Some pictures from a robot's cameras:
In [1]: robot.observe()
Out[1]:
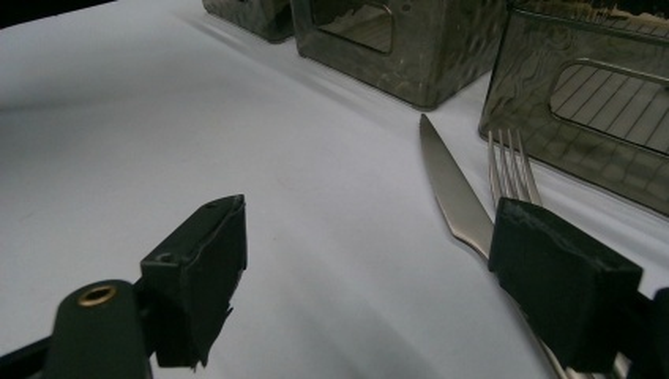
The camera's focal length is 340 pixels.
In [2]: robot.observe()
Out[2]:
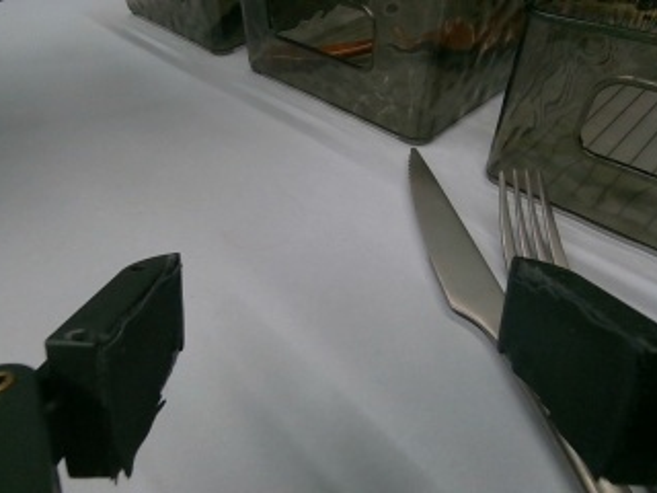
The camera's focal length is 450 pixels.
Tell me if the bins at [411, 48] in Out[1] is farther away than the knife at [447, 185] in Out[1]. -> yes
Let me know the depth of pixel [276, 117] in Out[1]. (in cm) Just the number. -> 24.7
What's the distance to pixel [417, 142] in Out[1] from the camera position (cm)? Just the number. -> 21.6
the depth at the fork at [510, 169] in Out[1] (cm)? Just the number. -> 19.4
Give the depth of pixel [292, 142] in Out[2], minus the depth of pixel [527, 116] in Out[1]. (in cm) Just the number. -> 6.0
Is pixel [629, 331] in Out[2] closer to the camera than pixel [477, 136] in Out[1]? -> yes
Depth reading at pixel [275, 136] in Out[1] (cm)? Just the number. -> 23.1
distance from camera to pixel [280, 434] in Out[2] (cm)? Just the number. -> 13.5
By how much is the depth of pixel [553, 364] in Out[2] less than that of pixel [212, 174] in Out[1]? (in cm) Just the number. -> 12.7
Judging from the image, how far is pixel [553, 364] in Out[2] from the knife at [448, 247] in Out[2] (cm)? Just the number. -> 10.4
